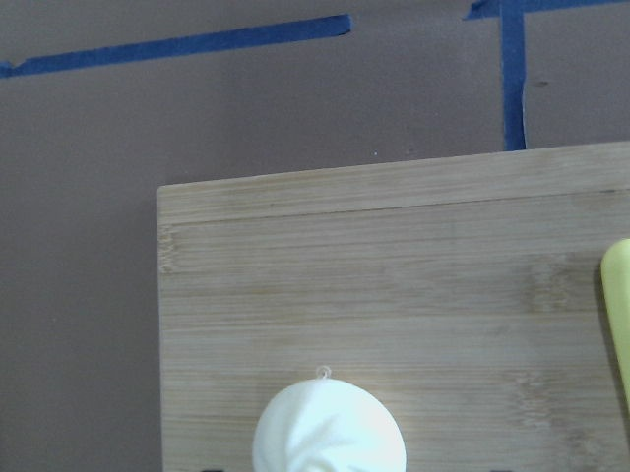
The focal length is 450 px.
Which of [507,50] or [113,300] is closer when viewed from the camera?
[507,50]

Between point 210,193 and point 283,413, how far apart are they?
10.2cm

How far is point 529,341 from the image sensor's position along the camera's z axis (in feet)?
0.58

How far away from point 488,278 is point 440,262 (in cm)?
2.0

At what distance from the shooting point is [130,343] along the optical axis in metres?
0.23

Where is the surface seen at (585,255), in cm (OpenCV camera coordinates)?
(10.3, 0.8, 17.5)

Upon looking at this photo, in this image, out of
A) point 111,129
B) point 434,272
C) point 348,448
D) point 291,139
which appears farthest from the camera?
point 111,129

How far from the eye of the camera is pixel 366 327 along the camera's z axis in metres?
0.19

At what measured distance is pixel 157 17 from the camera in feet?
0.78

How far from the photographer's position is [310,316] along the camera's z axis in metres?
0.20

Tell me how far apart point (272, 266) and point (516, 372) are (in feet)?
0.35

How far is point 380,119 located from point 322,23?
0.185 ft

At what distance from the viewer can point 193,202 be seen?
21.1 centimetres

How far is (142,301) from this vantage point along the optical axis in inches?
9.15

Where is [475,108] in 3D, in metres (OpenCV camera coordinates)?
(0.071, -0.056, 0.203)

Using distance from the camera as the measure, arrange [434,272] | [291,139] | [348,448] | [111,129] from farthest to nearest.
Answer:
[111,129] > [291,139] > [434,272] > [348,448]

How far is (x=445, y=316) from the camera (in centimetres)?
18.5

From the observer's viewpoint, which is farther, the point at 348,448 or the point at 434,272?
the point at 434,272

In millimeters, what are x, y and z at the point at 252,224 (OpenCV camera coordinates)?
(-29, -4, 205)

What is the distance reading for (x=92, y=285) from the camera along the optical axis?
239mm

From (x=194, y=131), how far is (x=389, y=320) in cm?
13.4

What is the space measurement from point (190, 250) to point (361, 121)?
0.10 metres

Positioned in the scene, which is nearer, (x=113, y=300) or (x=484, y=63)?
(x=484, y=63)
